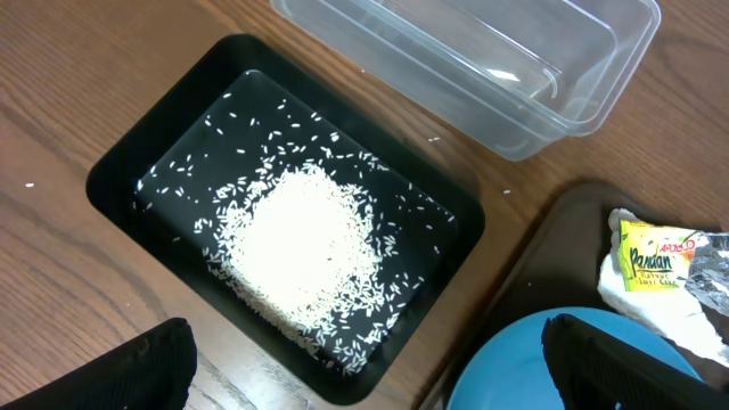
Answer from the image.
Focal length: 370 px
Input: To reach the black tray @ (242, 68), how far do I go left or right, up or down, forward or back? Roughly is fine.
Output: Left: 12 centimeters, then up: 4 centimeters, then forward: 29 centimeters.
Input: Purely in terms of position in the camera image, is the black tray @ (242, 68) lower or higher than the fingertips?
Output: Higher.
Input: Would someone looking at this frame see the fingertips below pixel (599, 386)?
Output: No.
